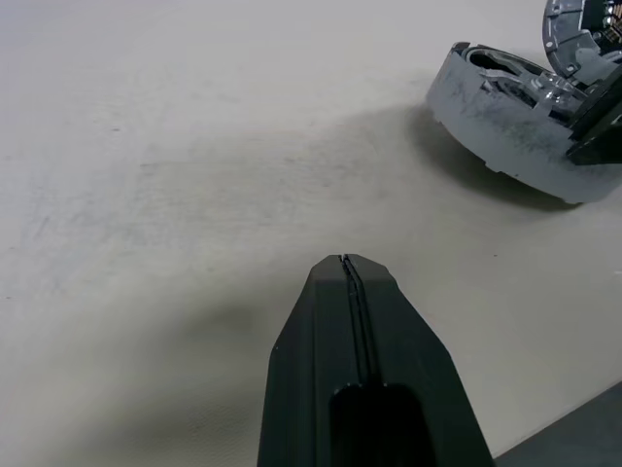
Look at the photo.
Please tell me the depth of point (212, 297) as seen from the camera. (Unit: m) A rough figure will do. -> That's 0.14 m.
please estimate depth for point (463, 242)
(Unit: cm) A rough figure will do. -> Estimated at 16 cm.
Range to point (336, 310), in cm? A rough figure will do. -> 7 cm, roughly.
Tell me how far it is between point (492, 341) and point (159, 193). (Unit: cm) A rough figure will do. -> Around 15 cm, point to point.
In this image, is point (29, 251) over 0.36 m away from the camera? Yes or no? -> No
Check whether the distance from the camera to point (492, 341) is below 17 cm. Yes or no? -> Yes
